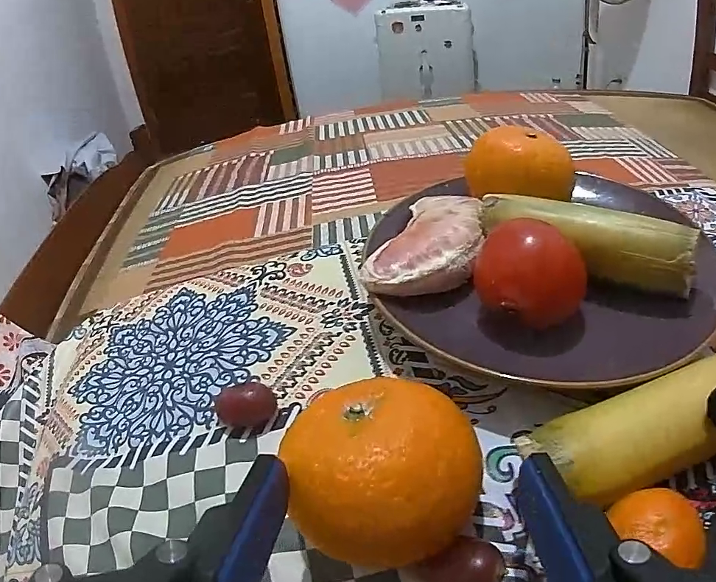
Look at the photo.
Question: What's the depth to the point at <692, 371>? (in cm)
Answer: 12.8

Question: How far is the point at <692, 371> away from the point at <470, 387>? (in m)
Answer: 0.093

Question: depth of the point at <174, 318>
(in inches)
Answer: 10.6

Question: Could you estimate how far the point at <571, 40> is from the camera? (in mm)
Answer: 1806

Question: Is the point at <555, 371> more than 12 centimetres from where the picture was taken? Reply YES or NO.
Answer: YES

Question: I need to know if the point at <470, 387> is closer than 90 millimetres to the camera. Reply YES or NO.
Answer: NO

